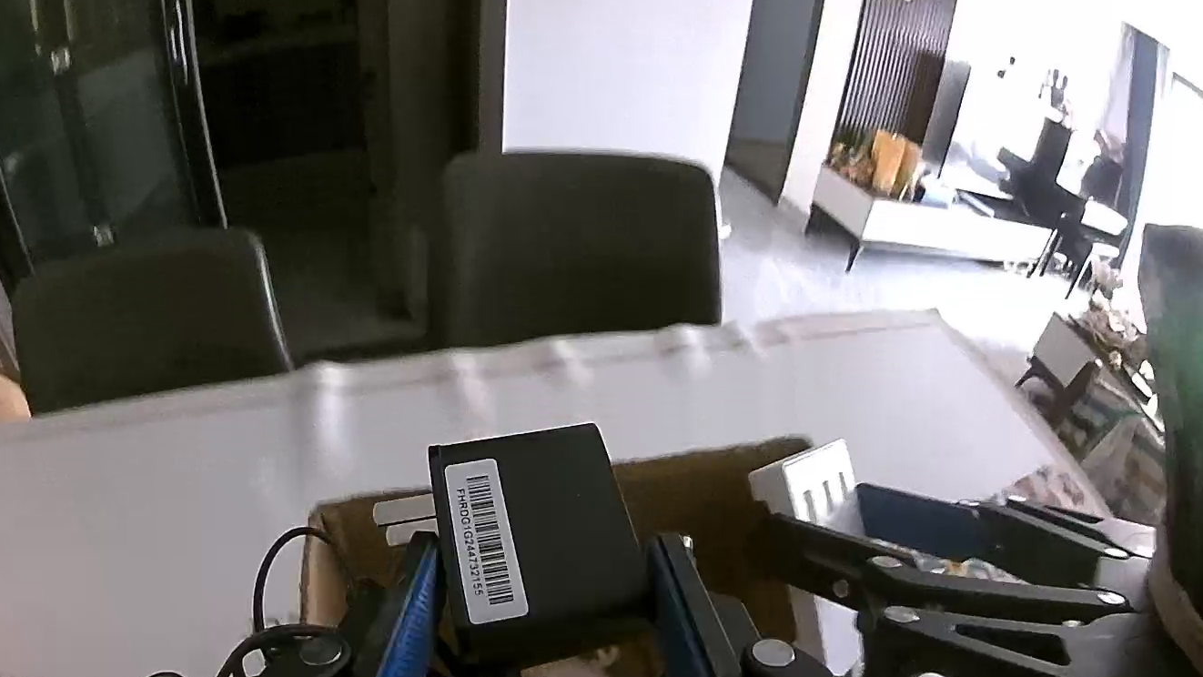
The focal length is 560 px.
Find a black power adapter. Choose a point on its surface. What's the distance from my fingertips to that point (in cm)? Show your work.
Where the fingertips would meet: pixel (544, 553), depth ≈ 13.1 cm
Black power adapter: pixel (539, 545), depth ≈ 11.2 cm
Ahead = object depth - fingertip depth = 11.2 - 13.1 = -1.9 cm
Right of the fingertips ≈ -0.1 cm
Down from the fingertips ≈ -0.7 cm
Distance = sqrt(ahead^2 + right^2 + down^2) = sqrt((-1.9)^2 + (-0.1)^2 + (-0.7)^2) = 2.0 cm
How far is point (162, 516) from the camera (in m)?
0.37
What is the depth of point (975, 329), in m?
2.03
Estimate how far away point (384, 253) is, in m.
1.59
